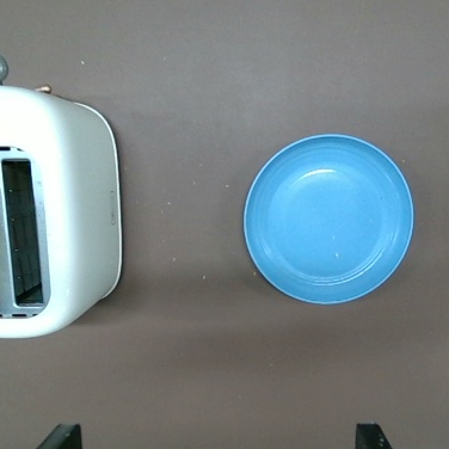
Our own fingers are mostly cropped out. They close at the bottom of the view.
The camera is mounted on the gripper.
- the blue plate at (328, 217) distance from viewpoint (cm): 55
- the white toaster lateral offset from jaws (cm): left 14
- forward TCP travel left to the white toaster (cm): 26
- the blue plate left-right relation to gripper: right
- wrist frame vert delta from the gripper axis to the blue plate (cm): up 8
